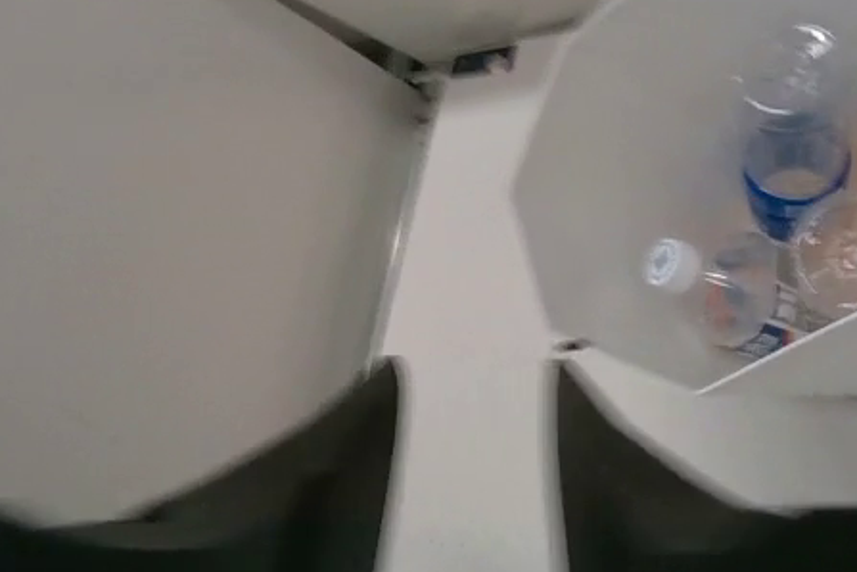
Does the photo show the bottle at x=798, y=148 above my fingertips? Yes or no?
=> yes
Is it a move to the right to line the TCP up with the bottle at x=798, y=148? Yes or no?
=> yes
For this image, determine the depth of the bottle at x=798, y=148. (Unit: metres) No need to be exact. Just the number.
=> 0.41
